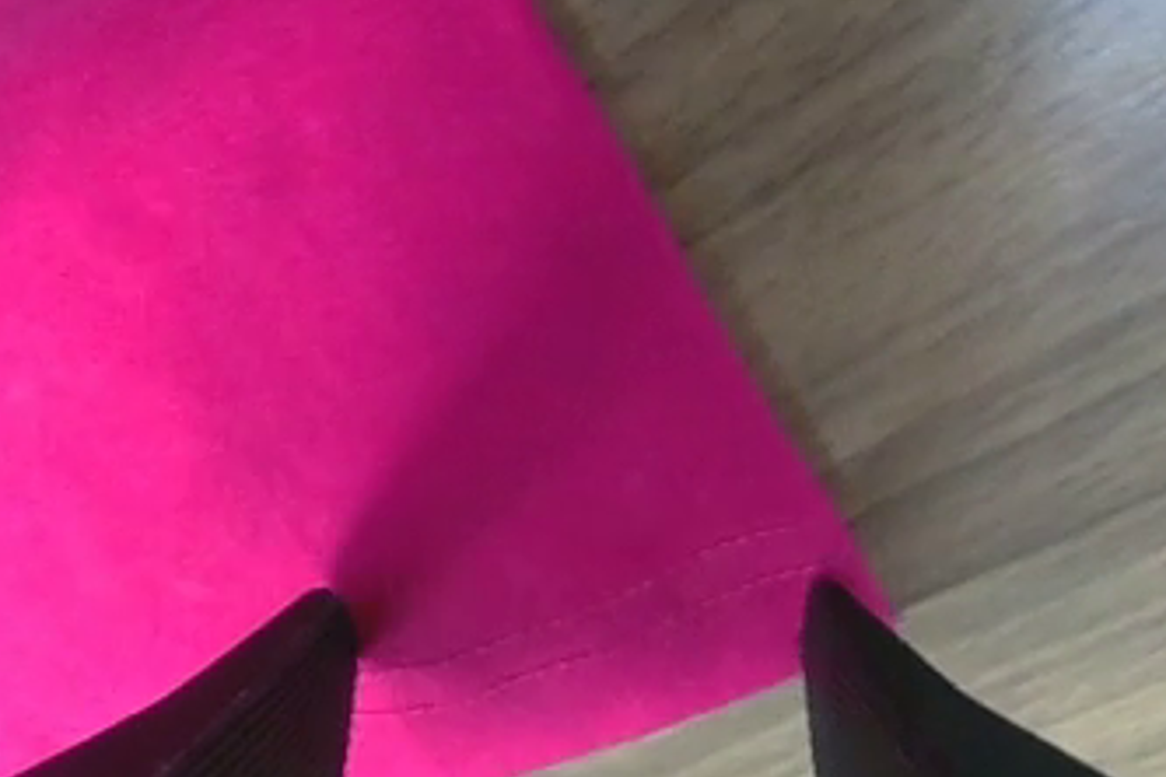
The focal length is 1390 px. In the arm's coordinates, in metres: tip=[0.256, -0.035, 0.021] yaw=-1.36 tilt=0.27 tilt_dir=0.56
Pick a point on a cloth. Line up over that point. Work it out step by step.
Cloth: pixel (75, 225)
Where the gripper would land: (580, 590)
Offset right in the image ≈ -0.046 m
Offset up in the image ≈ 0.045 m
Image right, in the arm's axes = (cos(yaw), sin(yaw)) = (cos(-1.36), sin(-1.36)) = (0.209, -0.978)
Image up, in the arm's axes = (-sin(yaw), cos(yaw)) = (0.978, 0.209)
Move = offset right × image right + offset up × image up = -0.046 × (0.209, -0.978) + 0.045 × (0.978, 0.209) = (0.034, 0.054) m
Goal = tip + move = (0.256, -0.035) + (0.034, 0.054) = (0.290, 0.019) m
Distance to move = √(0.034² + 0.054²) = 0.064 m
Lined up before the move (within 0.02 m)? 0.064 ≥ 0.02, so no
